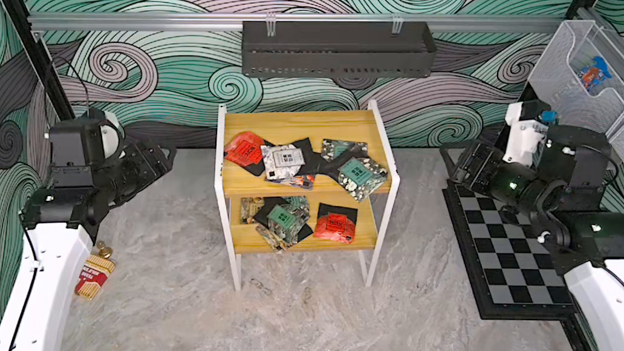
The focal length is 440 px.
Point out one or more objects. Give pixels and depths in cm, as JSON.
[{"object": "red blue item in bin", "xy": [591, 76], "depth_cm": 85.5}, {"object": "jasmine tea bag lower shelf", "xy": [283, 222], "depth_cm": 86.3}]
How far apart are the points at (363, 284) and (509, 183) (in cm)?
45.4
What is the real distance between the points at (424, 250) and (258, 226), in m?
0.424
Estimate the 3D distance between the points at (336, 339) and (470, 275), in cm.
34.3
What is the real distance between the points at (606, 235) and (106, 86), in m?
1.070
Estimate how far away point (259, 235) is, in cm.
86.3
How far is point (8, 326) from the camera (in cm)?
43.2
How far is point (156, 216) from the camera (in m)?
1.089
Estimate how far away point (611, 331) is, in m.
0.441
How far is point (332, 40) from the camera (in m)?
0.970
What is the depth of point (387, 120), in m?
1.212
